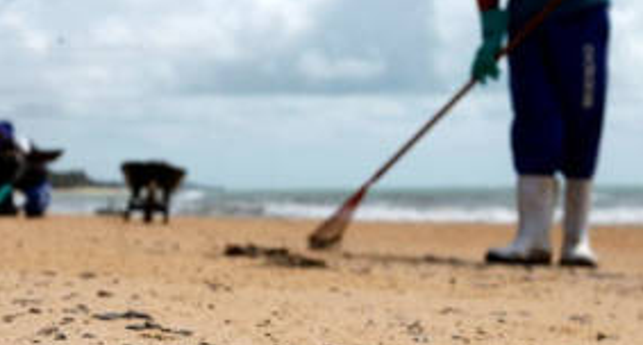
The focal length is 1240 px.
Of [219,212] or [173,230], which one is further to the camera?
[219,212]

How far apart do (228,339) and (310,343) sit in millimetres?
295

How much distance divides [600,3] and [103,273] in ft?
13.7

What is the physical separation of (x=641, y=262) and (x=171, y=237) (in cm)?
414

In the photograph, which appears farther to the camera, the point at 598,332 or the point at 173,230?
the point at 173,230

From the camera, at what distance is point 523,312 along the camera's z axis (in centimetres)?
599

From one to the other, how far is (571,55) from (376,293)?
3081mm

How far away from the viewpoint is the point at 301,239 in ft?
41.0

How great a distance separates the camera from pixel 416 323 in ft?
17.2

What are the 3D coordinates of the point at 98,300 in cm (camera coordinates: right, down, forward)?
(-95, 55, 529)

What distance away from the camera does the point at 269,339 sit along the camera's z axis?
4524 millimetres

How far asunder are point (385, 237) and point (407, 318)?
8.83 meters

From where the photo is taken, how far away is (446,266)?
8639 mm

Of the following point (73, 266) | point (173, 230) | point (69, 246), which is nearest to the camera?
point (73, 266)

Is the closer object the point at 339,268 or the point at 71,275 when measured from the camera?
the point at 71,275

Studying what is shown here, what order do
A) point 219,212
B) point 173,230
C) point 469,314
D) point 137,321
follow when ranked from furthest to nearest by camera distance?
point 219,212 > point 173,230 > point 469,314 > point 137,321

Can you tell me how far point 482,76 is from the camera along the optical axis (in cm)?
909

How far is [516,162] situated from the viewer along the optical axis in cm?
899

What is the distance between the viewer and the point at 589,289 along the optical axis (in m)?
7.45

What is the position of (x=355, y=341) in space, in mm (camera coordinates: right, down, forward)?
(126, 628, 4594)

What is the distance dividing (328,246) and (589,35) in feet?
9.44

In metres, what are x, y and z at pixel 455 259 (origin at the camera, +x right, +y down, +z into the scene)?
(1.03, 0.68, 9.57)

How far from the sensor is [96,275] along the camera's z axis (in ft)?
21.1
